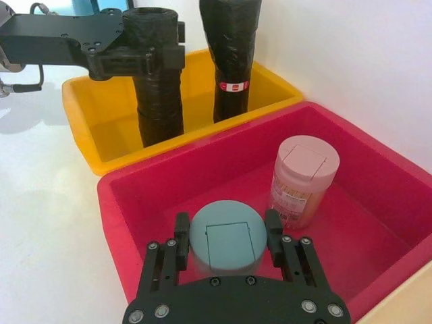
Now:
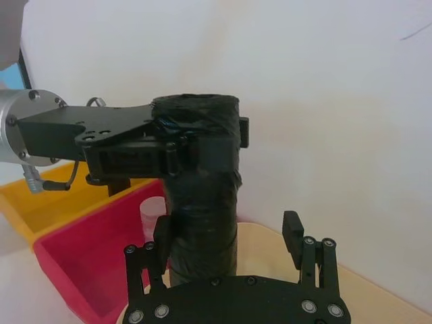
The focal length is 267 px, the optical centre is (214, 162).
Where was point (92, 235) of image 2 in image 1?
[187, 179]
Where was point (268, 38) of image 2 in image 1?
out of view
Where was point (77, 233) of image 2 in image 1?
[166, 174]
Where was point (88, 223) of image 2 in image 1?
[185, 160]
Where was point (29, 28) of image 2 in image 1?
out of view
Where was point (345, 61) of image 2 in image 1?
out of view
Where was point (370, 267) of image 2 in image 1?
out of view
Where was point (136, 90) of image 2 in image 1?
out of view
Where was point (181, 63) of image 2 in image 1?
out of view
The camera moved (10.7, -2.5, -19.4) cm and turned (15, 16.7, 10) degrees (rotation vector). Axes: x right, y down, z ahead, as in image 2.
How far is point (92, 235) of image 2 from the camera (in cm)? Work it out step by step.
Match in image 1: (187, 179)
Lens distortion: small
Without the rotation = (187, 179) rotated by (-15, -16.7, -10) degrees = (110, 269)
Shift in y = 269 - 235 = 34 px
Pixels from centre = 269 - 162 = 107 px
Depth = (focal length × move down - pixels from centre × move ahead) / shift = (267 × (-2.5) - 107 × (-19.4)) / 34 = (-667.5 - (-2075.8)) / 34 = 1408.3 / 34 = 41.4 cm
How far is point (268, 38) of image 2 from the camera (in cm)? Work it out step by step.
Match in image 1: out of view, so can't triangulate
Estimated depth ≈ 30.5 cm
